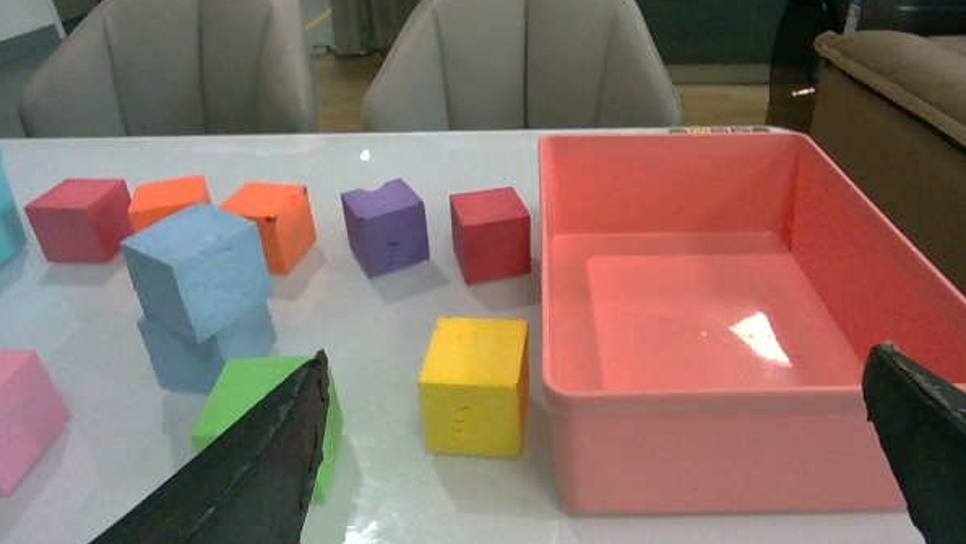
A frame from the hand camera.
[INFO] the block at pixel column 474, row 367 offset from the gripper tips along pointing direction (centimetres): 22
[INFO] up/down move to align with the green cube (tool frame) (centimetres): 20 down
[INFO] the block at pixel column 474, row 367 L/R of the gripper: left
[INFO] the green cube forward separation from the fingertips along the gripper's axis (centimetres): 20
